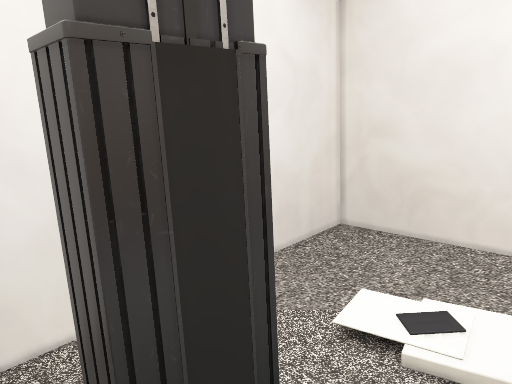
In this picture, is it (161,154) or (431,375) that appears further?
(431,375)

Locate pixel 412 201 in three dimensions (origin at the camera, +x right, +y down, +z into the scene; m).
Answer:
(0.951, 0.058, 2.361)

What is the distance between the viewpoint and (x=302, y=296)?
1.720 metres

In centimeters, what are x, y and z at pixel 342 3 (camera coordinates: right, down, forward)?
(54.4, -118.5, 244.3)

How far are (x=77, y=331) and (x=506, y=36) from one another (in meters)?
2.207

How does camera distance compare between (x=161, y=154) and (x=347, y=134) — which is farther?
(x=347, y=134)

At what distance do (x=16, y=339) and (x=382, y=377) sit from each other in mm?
1214

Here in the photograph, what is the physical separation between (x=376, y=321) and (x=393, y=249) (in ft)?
3.021

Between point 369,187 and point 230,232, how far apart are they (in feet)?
7.074

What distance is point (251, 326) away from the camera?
1.934ft

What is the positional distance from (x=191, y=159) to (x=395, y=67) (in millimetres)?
2135

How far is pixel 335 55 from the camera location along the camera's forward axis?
8.158ft

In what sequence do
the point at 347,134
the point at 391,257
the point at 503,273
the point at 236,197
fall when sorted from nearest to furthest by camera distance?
the point at 236,197
the point at 503,273
the point at 391,257
the point at 347,134

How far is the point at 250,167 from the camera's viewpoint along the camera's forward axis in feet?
1.810

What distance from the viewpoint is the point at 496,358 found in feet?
3.817

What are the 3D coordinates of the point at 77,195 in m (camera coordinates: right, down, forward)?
(-0.190, 0.004, 0.414)

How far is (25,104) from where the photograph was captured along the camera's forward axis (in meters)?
1.269

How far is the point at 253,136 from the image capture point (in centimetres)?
54.9

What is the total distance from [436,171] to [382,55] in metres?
0.759

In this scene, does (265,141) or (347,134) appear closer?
(265,141)

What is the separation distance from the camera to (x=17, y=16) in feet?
4.023

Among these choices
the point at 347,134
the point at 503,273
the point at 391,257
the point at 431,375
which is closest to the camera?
the point at 431,375

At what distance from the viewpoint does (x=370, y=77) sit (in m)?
2.403
